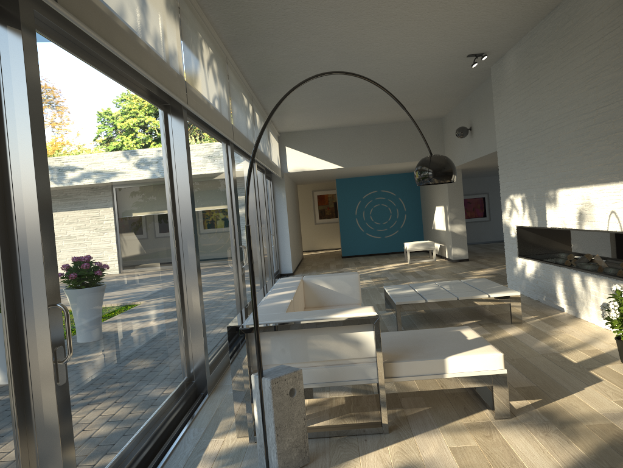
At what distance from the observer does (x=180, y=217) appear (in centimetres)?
387

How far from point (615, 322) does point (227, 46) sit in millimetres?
4323

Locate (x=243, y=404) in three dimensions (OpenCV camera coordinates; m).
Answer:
(-0.39, 1.01, 3.06)

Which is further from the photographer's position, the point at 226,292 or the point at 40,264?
the point at 226,292

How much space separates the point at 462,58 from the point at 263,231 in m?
4.08

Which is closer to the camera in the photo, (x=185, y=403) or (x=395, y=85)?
(x=185, y=403)

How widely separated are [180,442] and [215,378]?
3.50ft

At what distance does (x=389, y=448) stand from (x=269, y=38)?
4.15 m

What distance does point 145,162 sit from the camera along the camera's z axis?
3.35 metres

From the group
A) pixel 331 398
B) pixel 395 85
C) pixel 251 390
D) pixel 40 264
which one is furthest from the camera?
pixel 395 85

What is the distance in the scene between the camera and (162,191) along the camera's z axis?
144 inches

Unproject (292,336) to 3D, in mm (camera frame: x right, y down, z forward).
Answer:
(-105, 615, 3046)

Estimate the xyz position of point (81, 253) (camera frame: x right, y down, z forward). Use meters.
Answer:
(-1.02, 0.12, 2.40)

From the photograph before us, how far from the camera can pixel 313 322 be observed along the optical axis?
2.97m

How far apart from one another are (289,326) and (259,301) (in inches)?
38.6

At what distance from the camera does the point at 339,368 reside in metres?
3.05

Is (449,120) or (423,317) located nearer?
(423,317)

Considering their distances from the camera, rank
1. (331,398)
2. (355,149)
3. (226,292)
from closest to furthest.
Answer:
1. (331,398)
2. (226,292)
3. (355,149)

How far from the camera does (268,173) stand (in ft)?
35.8

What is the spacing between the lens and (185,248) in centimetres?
388

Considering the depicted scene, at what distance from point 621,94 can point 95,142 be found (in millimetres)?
3901

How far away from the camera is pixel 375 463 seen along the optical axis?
2622 millimetres

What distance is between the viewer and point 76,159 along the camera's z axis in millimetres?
2426
